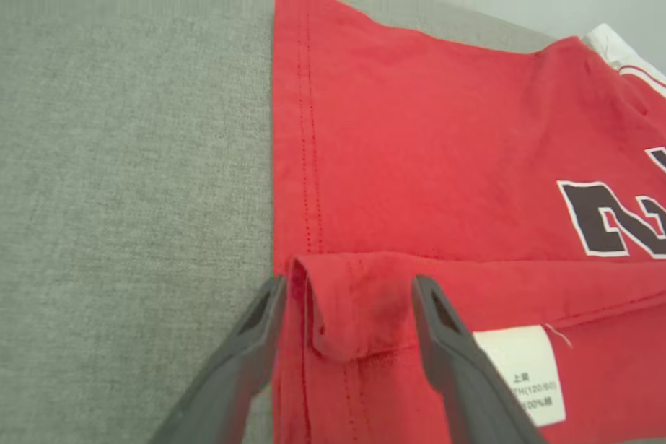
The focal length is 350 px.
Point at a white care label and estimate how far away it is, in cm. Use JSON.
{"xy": [517, 347], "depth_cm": 11.4}
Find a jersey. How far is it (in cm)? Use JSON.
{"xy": [511, 174], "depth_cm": 16.0}
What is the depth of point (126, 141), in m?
0.125
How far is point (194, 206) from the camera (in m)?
0.121
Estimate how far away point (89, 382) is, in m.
0.095
